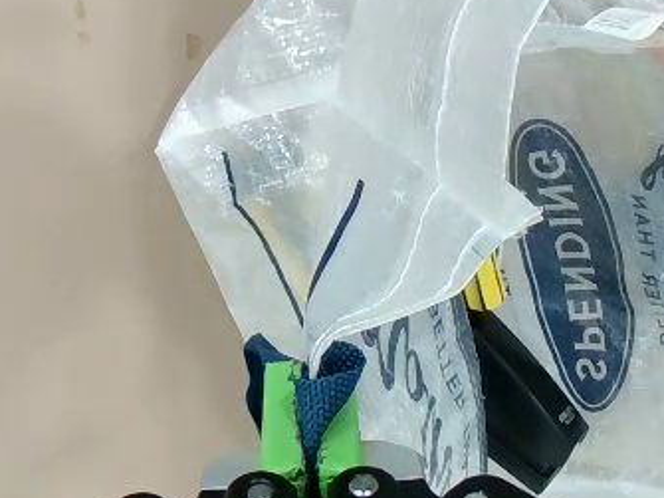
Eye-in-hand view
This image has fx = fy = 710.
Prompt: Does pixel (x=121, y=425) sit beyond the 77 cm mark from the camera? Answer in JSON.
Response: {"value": false}

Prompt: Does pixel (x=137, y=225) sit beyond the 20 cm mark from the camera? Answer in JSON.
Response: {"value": true}

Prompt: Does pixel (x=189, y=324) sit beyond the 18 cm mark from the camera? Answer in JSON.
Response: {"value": true}

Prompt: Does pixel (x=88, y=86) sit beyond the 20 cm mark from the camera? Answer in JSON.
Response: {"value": true}

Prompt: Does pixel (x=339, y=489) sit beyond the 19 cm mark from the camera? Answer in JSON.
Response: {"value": false}

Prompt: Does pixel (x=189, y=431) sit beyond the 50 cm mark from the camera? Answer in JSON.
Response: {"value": false}

